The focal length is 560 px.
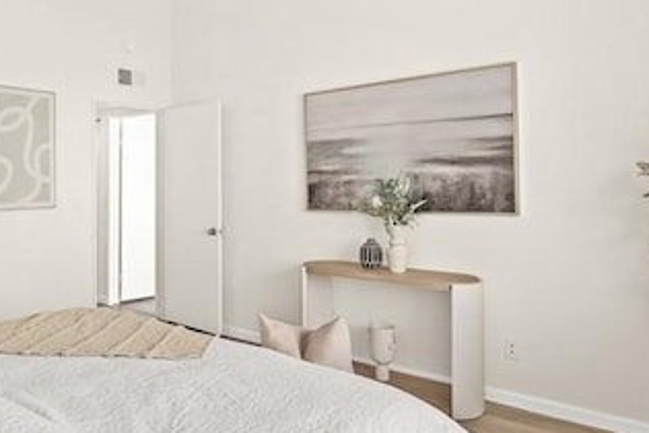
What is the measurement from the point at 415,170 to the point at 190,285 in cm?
216

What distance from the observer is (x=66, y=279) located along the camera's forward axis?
13.5 ft

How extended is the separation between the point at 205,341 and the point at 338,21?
8.67 feet

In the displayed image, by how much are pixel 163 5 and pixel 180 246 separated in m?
2.12

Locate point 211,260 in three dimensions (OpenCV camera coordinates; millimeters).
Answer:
(-946, 355, 4500)

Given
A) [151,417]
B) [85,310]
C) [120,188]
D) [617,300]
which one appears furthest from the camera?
[120,188]

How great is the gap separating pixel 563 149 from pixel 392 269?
119 cm

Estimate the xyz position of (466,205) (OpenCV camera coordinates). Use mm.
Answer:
(840, -78, 3487)

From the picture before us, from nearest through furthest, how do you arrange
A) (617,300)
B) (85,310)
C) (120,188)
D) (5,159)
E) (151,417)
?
(151,417) → (85,310) → (617,300) → (5,159) → (120,188)

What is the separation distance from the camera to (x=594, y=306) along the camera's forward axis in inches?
123

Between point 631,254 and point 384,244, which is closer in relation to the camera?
point 631,254

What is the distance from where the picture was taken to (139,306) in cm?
554

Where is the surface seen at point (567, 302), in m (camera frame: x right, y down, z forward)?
(1.29, 0.45, 3.20)

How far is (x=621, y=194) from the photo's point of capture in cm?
300

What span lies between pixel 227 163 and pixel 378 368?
2020mm

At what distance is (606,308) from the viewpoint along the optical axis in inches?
122

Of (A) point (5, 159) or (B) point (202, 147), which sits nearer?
(A) point (5, 159)

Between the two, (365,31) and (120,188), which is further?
(120,188)

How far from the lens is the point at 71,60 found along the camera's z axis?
13.2ft

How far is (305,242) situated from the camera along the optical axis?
13.8 ft

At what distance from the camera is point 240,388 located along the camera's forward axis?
1622 mm

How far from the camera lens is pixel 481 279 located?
3.42 metres

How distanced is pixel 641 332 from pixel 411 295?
1.27 metres
